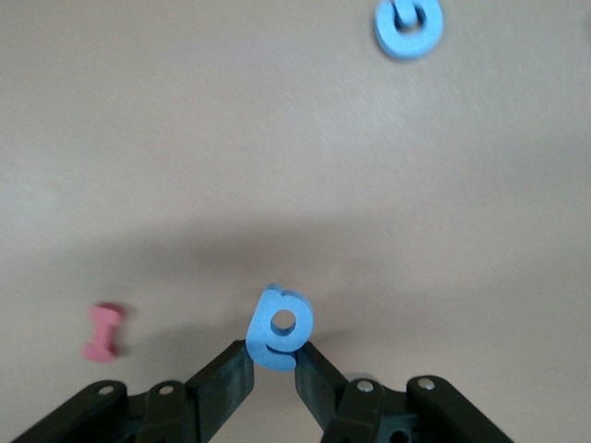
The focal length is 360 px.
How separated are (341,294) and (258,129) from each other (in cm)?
9.4

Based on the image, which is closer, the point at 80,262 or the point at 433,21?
the point at 433,21

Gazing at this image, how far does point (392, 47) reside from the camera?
0.16 metres

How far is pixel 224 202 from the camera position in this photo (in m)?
0.18

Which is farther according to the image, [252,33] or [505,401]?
[505,401]

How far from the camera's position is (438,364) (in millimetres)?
192

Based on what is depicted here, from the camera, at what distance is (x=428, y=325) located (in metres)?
0.19

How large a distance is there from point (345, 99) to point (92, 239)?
145mm

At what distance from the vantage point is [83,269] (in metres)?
0.18

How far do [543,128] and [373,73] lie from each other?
0.09 m

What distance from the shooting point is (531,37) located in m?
0.17

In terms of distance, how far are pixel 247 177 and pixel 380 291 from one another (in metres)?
0.09

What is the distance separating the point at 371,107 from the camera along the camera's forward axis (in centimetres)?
17.2

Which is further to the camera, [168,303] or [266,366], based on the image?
[168,303]

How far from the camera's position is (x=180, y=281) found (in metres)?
0.19

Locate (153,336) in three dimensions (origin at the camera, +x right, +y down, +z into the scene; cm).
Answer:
(-7.8, 6.1, 19.2)

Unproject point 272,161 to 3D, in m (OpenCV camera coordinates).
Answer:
(-0.012, -0.030, 0.177)
